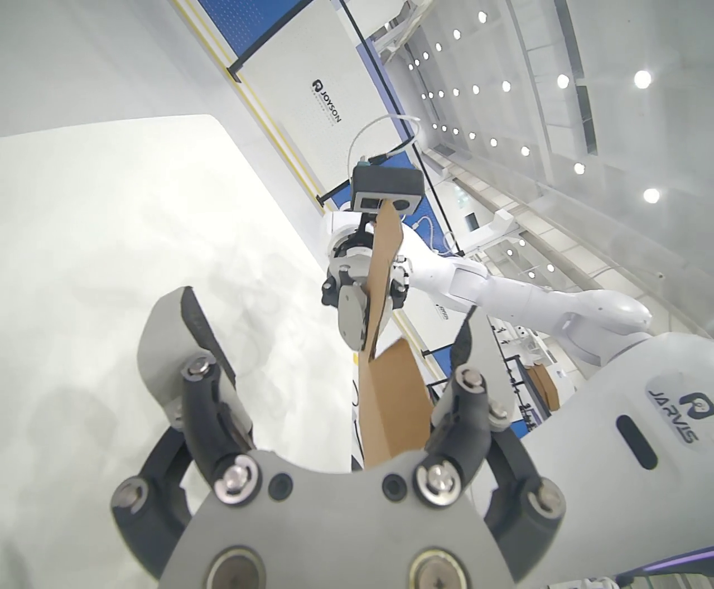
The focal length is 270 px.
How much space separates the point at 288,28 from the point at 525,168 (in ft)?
15.343

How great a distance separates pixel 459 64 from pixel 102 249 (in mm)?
6834

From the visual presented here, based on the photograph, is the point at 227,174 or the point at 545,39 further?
the point at 545,39

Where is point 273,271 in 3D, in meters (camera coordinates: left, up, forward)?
(0.127, 0.051, 0.498)

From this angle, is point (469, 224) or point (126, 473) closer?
point (126, 473)

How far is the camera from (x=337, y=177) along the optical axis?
2.904 meters

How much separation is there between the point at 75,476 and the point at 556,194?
596.2 cm

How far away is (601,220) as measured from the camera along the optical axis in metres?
3.752

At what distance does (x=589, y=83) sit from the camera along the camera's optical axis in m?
2.873

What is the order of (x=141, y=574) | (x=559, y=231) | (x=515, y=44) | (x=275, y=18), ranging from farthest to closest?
(x=559, y=231), (x=515, y=44), (x=275, y=18), (x=141, y=574)

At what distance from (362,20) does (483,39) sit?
2.145 meters

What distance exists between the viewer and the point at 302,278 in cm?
59.4

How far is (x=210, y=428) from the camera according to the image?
6.6cm

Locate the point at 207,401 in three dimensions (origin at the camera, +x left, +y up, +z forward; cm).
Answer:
(3.5, -2.7, 6.9)

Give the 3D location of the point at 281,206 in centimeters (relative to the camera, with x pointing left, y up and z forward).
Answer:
(48.6, 76.1, 216.8)

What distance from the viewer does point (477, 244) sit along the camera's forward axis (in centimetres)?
554.1

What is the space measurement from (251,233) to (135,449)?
0.369 metres

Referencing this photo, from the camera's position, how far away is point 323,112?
2.569m

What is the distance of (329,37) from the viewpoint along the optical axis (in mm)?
2229

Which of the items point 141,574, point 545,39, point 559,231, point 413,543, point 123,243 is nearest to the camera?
point 413,543

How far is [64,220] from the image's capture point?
0.717ft

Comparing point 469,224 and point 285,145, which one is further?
point 469,224

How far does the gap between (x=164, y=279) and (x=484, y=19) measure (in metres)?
5.981
